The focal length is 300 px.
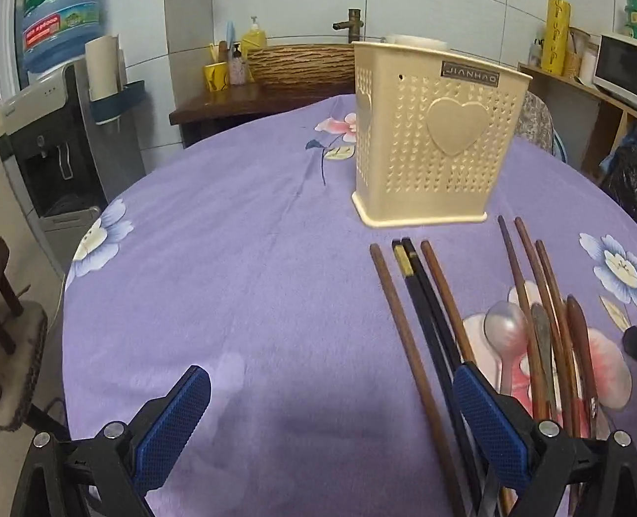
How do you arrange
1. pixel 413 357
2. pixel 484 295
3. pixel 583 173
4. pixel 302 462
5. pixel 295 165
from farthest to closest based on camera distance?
pixel 583 173
pixel 295 165
pixel 484 295
pixel 413 357
pixel 302 462

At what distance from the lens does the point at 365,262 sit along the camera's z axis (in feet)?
0.752

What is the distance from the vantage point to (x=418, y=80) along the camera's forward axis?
0.576ft

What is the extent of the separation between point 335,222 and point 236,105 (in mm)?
641

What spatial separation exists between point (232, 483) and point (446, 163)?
26.5 cm

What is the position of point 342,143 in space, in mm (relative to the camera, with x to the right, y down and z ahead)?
(33, -164, 410)

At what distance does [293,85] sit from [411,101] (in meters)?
0.680

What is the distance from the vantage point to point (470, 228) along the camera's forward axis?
0.264m

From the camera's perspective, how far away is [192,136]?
84.1cm

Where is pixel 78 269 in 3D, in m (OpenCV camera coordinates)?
(-0.239, 0.006, 0.233)

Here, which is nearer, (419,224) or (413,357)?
(413,357)

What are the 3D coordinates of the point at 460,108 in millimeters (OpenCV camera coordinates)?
(104, -115, 191)

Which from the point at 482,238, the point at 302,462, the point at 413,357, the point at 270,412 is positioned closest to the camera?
the point at 302,462

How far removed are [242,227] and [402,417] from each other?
20.2cm

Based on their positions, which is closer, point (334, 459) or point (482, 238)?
point (334, 459)

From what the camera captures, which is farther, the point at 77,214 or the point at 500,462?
the point at 77,214

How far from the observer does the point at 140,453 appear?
5.6 cm

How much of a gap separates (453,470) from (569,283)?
20.6 centimetres

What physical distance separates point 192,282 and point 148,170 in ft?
2.972

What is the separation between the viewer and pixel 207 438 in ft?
0.429

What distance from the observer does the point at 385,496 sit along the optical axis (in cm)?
10.8

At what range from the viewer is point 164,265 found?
231 millimetres

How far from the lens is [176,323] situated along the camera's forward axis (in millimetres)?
187
